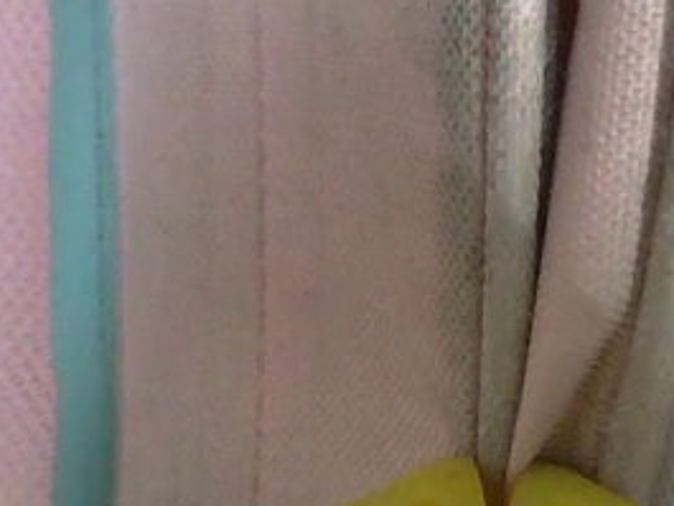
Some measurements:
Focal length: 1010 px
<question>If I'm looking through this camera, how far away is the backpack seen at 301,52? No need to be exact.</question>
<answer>About 9 cm.</answer>
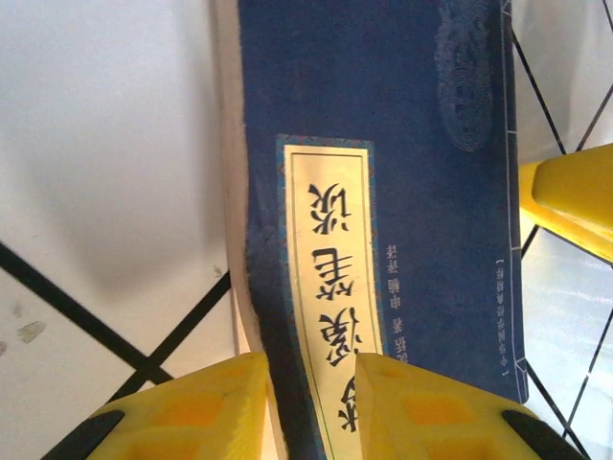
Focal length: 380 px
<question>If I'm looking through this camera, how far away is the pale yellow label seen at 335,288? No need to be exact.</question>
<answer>About 11 cm.</answer>
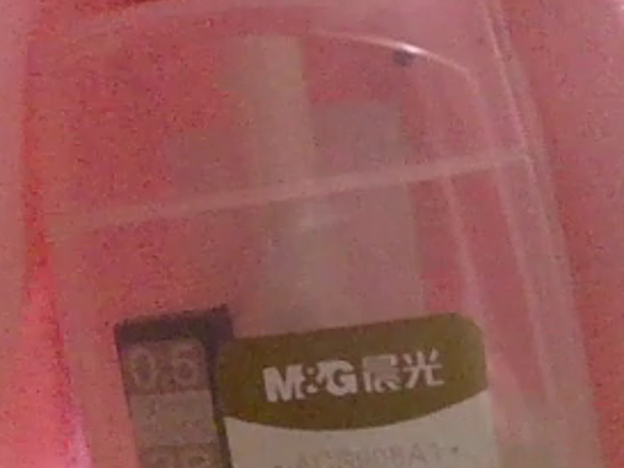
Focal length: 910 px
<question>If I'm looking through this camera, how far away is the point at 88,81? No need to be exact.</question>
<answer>About 9 cm.</answer>
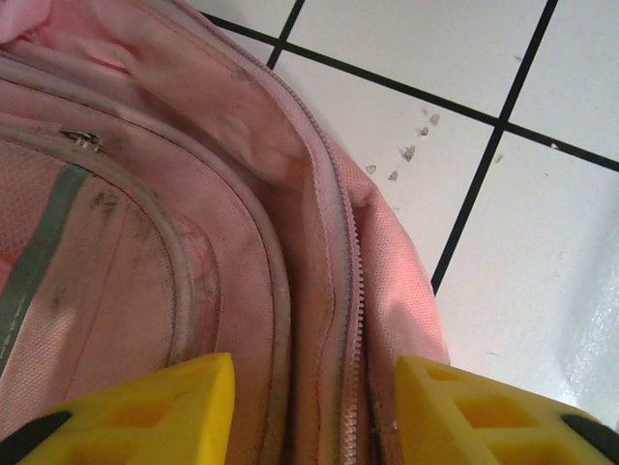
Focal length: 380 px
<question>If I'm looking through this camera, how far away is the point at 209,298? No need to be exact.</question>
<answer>About 11 cm.</answer>
